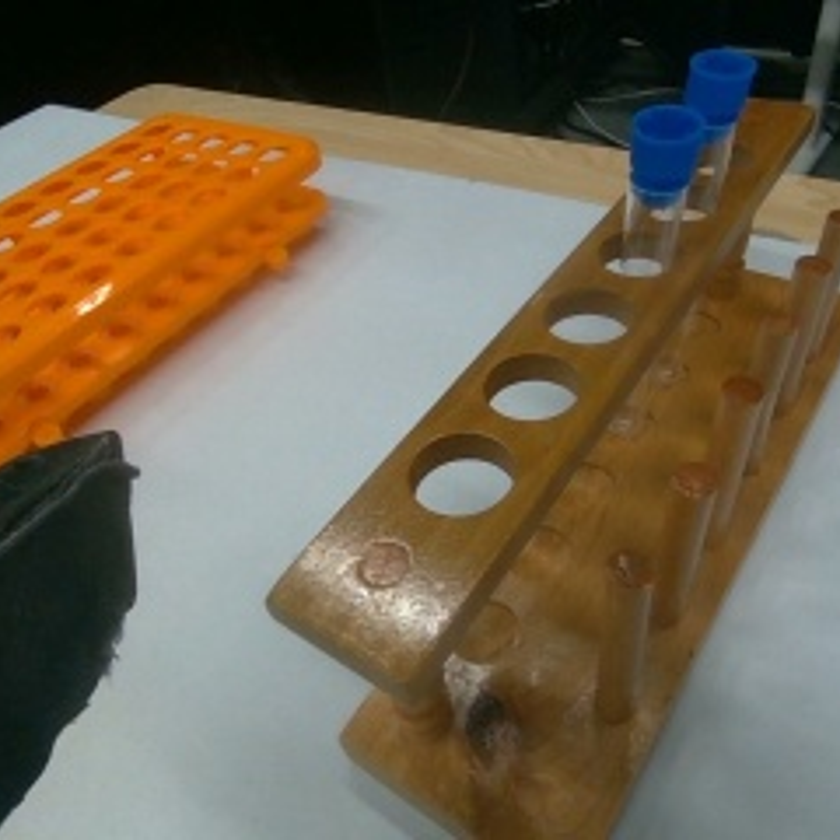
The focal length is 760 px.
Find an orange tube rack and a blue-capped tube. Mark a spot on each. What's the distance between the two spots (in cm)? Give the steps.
Orange tube rack: pixel (12, 316), depth: about 30.0 cm
Blue-capped tube: pixel (666, 131), depth: about 17.9 cm
Difference across the image: about 22.2 cm
Depth difference = 30.0 - 17.9 = 12.1 cm
Total distance = sqrt(difference across the image^2 + depth difference^2) = sqrt(22.2^2 + 12.1^2) = 25.3 cm
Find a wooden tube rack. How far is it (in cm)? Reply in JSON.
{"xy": [467, 743], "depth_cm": 18.9}
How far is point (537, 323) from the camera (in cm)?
19.1
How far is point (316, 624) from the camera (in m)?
0.14
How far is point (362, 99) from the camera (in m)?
1.60
